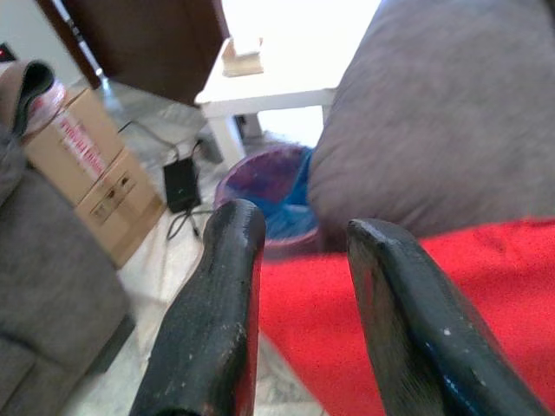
What's the depth to the spot at pixel column 42, row 106? Tell me briefly.

Approximately 71.3cm.

Let me know whether the spot at pixel column 413, row 180 is farther from the camera than 22cm. Answer yes or no.

Yes.

Which would the camera see as farther away: the spot at pixel column 117, row 224 or the spot at pixel column 403, row 246? Tell me briefly.

Probably the spot at pixel column 117, row 224.

